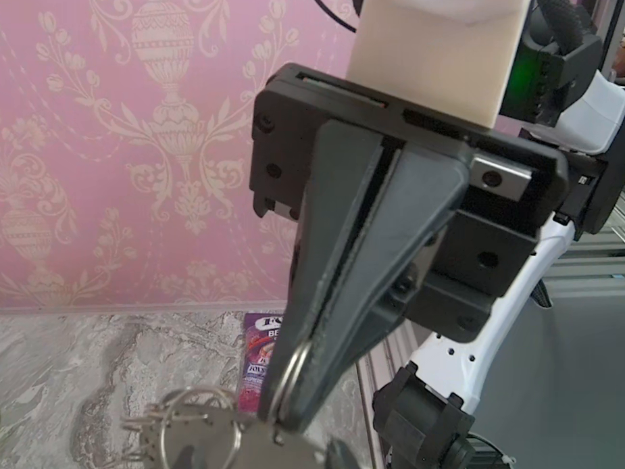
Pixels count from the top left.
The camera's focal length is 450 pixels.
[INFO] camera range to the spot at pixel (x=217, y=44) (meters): 0.570
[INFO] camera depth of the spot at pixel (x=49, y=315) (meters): 0.718
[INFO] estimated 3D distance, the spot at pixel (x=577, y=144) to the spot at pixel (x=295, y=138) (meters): 0.321
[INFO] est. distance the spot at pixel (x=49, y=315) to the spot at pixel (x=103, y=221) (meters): 0.174
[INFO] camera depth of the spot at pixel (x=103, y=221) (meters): 0.707
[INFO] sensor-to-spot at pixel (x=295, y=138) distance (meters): 0.157
